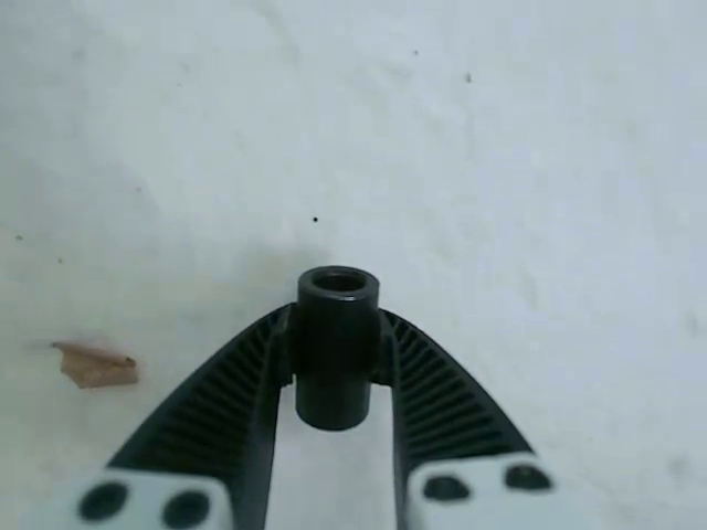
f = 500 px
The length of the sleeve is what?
0.041 m.
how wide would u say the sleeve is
0.023 m.
